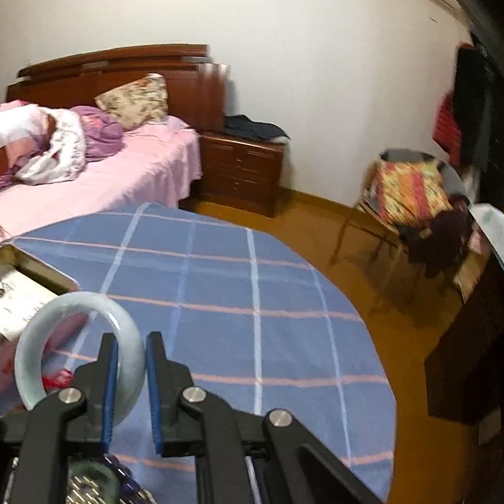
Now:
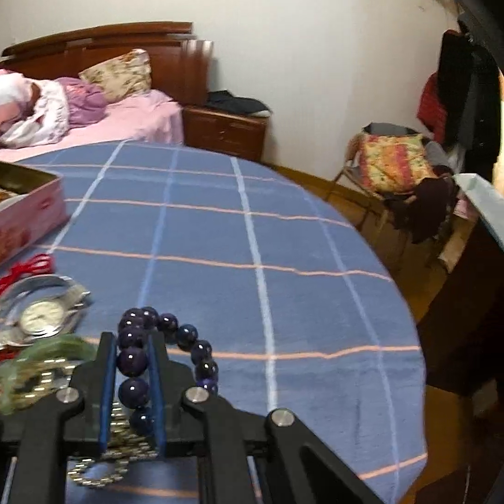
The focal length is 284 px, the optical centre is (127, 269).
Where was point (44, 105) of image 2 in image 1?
[61, 139]
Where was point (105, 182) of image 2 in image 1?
[123, 269]
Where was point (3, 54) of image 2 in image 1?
[19, 75]
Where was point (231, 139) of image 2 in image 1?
[248, 168]
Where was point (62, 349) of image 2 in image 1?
[87, 472]
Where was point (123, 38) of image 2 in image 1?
[138, 61]
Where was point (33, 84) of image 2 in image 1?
[49, 115]
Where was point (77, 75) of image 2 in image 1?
[93, 101]
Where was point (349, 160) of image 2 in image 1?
[365, 189]
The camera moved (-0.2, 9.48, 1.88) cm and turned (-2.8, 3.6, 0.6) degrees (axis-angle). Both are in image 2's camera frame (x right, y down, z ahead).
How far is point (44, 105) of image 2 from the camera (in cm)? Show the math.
Same point in image 1: (61, 139)
Lens distortion: too large to triangulate
Depth ≈ 103.5 cm
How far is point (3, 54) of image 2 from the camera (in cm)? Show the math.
Same point in image 1: (19, 75)
Lens distortion: too large to triangulate
Depth ≈ 190.4 cm
